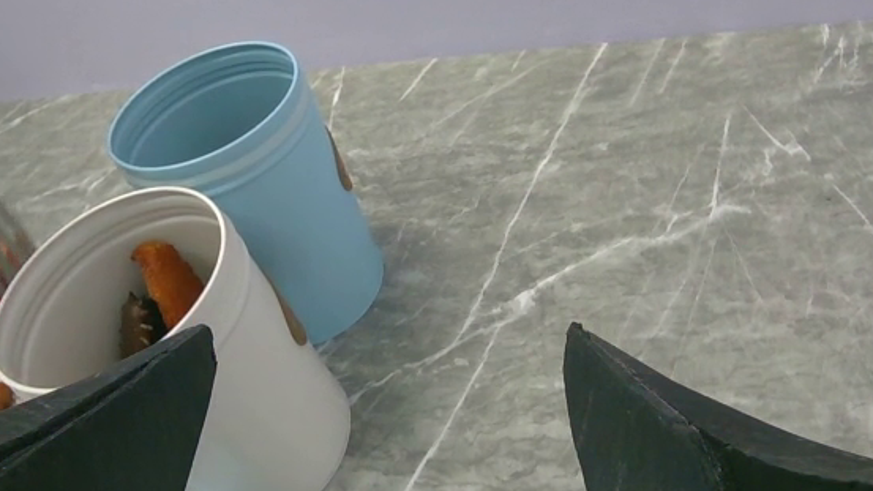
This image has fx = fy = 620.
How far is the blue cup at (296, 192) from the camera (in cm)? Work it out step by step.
Real size ≈ 17.6 cm
Edge pixels: (160, 75), (382, 267)
Size in pixels = sqrt((382 - 160)^2 + (267 - 75)^2) = 294 px
Depth = focal length * real size / size in pixels = 620 * 17.6 / 294 = 37.1 cm
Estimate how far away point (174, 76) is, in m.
0.352
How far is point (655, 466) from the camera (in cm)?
9.2
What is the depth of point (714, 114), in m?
0.438
